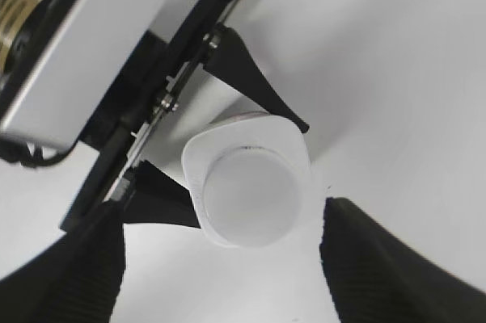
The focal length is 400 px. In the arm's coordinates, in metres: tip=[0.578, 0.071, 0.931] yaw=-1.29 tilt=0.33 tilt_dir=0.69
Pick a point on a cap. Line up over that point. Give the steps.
Cap: at (251, 195)
Where the gripper would land: (235, 201)
Gap right in the image ≈ 0.006 m
Gap up in the image ≈ 0.002 m
Image right, in the arm's axes = (cos(yaw), sin(yaw)) = (cos(-1.29), sin(-1.29)) = (0.277, -0.961)
Image up, in the arm's axes = (-sin(yaw), cos(yaw)) = (0.961, 0.277)
Move = gap right × image right + gap up × image up = 0.006 × (0.277, -0.961) + 0.002 × (0.961, 0.277) = (0.004, -0.005) m
Goal = tip + move = (0.578, 0.071) + (0.004, -0.005) = (0.582, 0.066) m
Distance to move = √(0.004² + (-0.005)²) = 0.006 m
Lined up to begin with (within 0.02 m)? 0.006 < 0.02, so yes
